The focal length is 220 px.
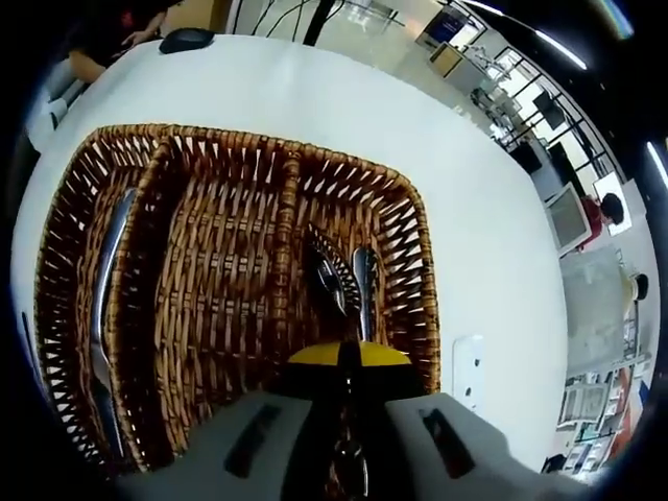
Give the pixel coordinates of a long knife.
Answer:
(104, 282)

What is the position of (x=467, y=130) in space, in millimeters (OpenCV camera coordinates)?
(266, -248, 386)

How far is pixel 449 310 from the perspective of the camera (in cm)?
19.4

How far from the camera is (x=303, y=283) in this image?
137mm

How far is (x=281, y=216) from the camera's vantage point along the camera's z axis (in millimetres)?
104

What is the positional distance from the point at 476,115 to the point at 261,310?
4.907 meters

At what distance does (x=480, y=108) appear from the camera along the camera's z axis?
3784mm

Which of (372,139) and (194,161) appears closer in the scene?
(194,161)

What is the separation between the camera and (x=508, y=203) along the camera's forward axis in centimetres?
35.4

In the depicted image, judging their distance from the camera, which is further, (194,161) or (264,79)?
(264,79)

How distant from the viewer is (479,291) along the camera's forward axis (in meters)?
0.223

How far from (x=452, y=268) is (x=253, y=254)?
192 millimetres

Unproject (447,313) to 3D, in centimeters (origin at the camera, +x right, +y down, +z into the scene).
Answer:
(9.9, 6.9, 19.2)

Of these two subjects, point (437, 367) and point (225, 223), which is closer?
point (437, 367)

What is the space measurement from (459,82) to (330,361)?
526.2 centimetres

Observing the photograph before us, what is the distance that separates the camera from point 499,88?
3.183 m

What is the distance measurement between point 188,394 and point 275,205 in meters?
0.141

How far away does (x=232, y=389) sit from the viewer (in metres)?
0.096
